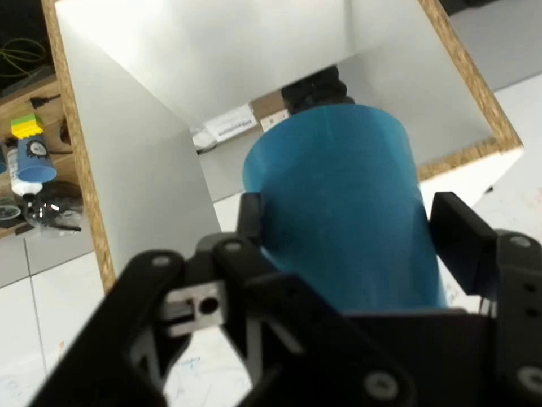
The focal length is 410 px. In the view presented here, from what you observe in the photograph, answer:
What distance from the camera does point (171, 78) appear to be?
0.518 meters

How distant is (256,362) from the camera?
0.099 m

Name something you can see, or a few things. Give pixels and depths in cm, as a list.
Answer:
- cup (340, 180): 14.8 cm

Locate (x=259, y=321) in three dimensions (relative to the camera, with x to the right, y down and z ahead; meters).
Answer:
(-0.002, 0.026, 0.091)

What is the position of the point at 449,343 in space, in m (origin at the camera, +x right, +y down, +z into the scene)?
(0.037, 0.029, 0.085)

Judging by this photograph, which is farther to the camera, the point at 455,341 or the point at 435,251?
the point at 435,251

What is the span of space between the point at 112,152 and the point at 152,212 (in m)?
0.064

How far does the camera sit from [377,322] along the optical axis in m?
0.090

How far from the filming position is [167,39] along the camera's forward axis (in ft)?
1.524

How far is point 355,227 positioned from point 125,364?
0.281ft

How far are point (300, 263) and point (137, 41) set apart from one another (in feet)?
1.319

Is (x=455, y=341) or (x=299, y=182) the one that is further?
(x=299, y=182)

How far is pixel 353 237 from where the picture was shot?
138 millimetres

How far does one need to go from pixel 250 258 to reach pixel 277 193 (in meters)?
0.050

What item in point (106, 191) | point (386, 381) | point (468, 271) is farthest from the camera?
point (106, 191)

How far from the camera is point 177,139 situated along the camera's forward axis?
539mm

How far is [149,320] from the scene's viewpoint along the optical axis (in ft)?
0.307

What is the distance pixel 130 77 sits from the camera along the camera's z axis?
489 mm
